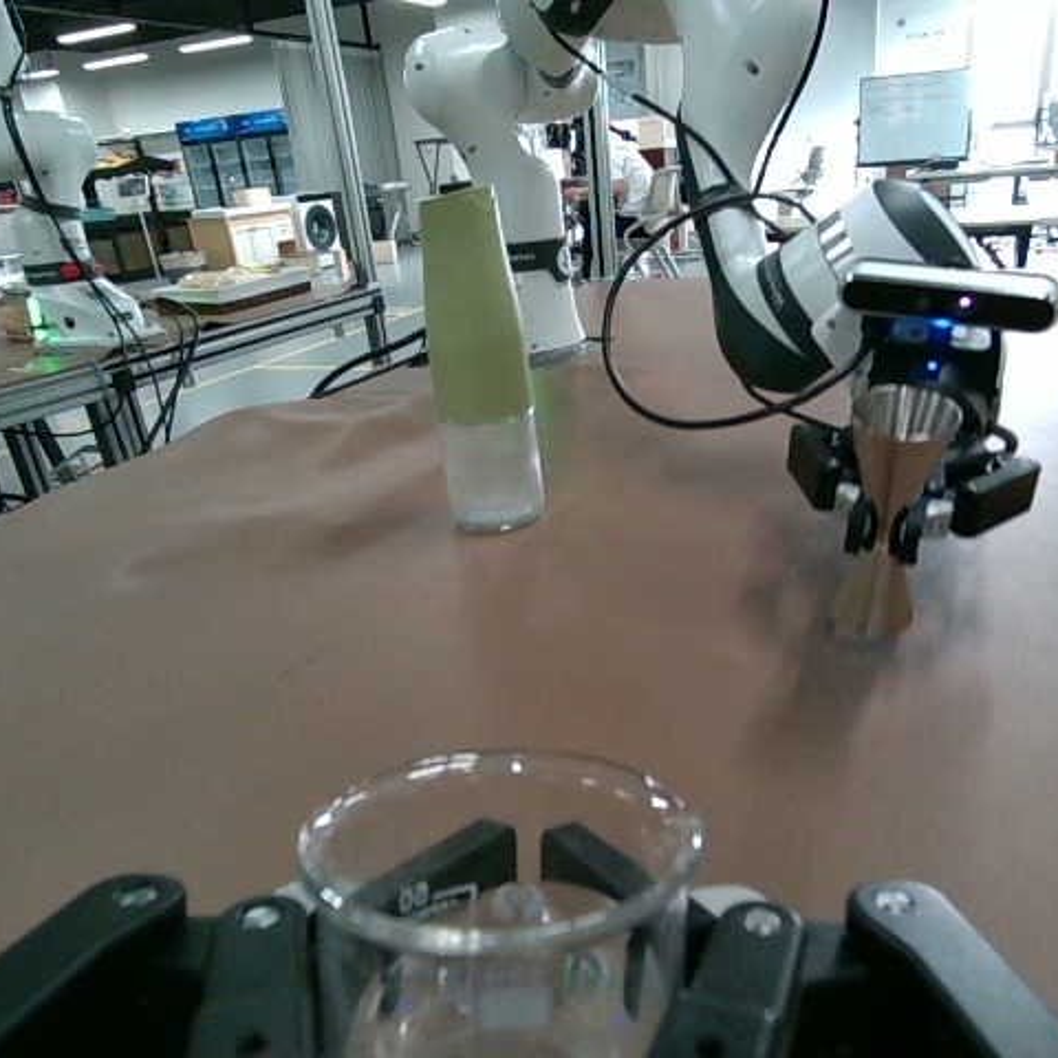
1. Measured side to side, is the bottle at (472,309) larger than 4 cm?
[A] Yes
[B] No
A
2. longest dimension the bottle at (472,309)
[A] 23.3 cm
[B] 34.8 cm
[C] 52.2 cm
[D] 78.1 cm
A
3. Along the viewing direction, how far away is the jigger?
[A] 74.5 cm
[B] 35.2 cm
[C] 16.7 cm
B
